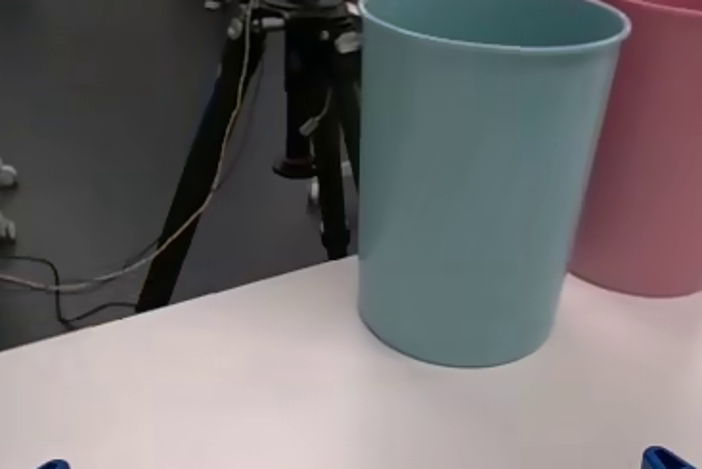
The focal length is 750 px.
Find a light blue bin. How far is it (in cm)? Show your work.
Location: (471, 186)
Opposite edges: (362, 172), (588, 174)
Size in the image = sqrt((588 - 362)^2 + (174 - 172)^2) = 226 px
Actual size: about 14.2 cm
Distance = focal length * actual size / size in the image = 750 * 14.2 / 226 = 47.1 cm
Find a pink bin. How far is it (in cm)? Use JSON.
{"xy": [693, 148], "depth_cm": 52.5}
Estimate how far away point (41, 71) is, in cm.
348.1
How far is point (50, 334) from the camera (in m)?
1.84
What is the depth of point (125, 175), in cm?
261.0
